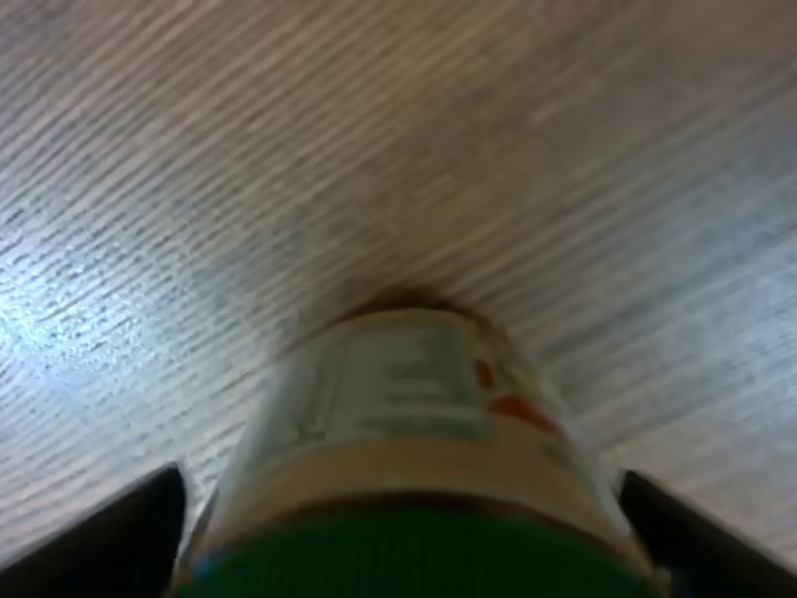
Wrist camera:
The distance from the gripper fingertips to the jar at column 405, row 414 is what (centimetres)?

Approx. 2.8 cm

